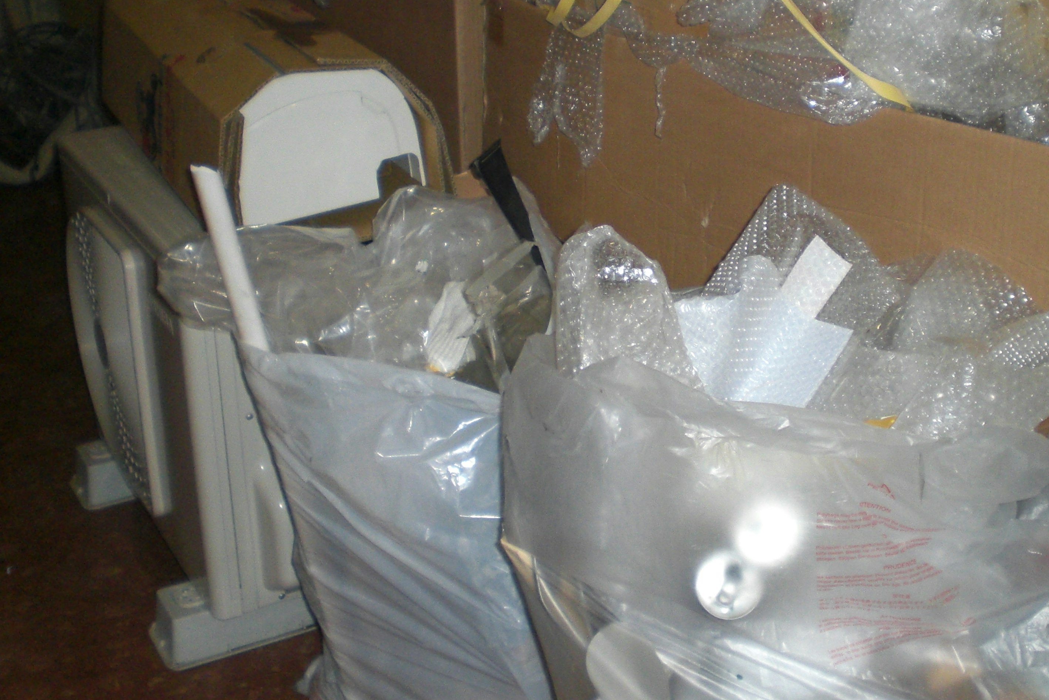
Query: How far away does the air conditioner unit sit from the point where this was shot? No need to be exact.
Result: 1.7 metres
